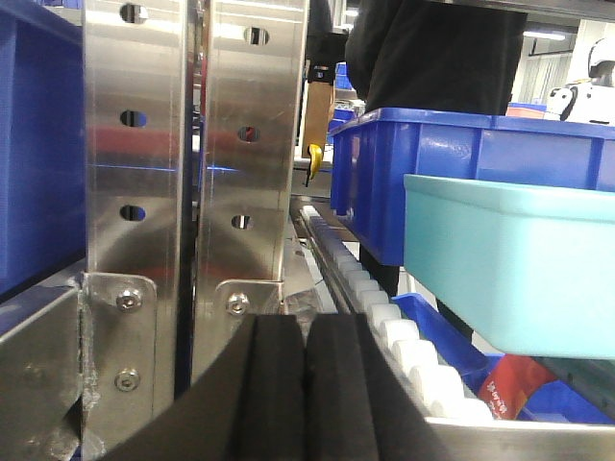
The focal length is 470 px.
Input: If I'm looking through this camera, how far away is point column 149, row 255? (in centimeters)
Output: About 25.6 cm.
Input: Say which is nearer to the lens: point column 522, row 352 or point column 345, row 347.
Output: Point column 345, row 347.
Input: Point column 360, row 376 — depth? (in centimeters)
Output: About 9.0 cm.
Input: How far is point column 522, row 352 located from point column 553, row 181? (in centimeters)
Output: About 30.1 cm.
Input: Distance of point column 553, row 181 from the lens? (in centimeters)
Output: About 52.1 cm.
